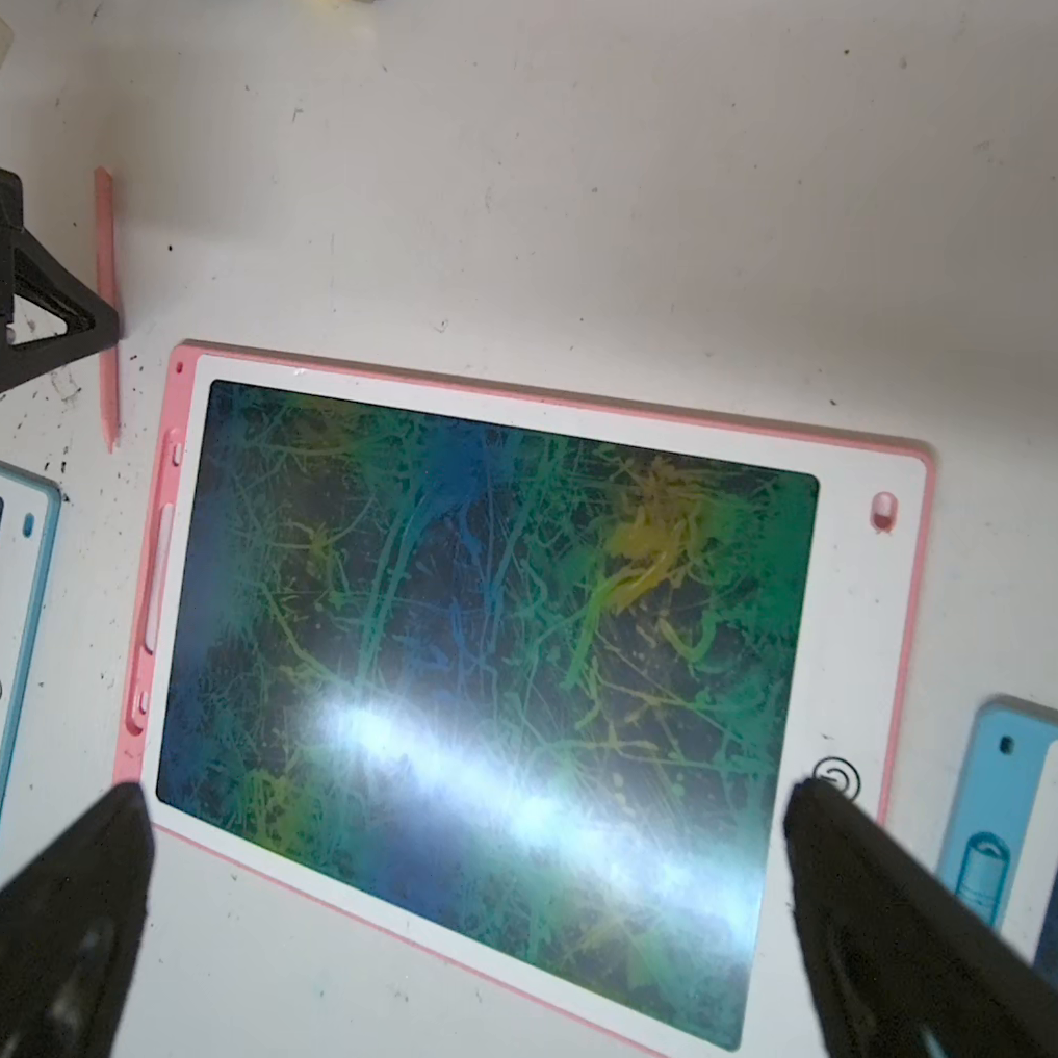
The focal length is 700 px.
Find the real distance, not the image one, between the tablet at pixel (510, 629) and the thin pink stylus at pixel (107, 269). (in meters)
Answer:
0.23 meters
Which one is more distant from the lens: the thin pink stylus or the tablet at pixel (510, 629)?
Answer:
the thin pink stylus
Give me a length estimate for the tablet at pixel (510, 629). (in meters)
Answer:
0.28 meters
